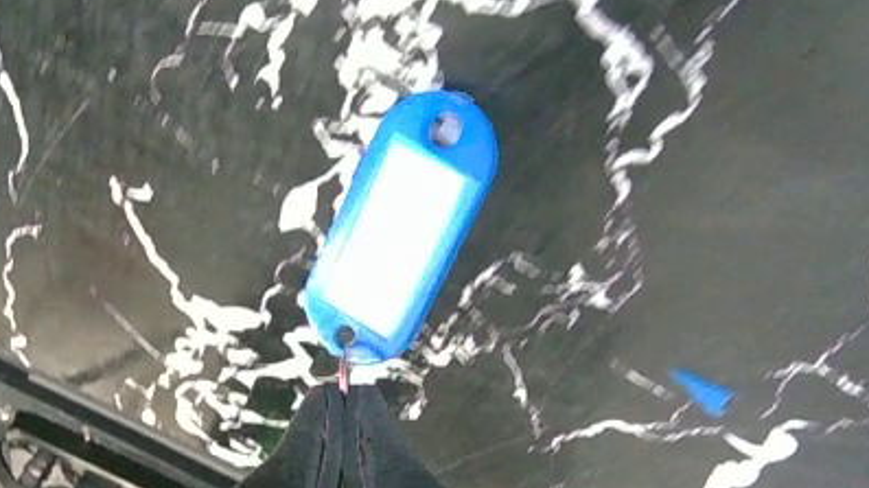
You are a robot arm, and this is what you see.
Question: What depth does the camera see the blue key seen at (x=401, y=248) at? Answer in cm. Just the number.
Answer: 14.1

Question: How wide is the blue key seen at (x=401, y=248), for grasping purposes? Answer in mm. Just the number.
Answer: 21

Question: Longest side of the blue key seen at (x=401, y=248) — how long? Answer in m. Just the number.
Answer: 0.050

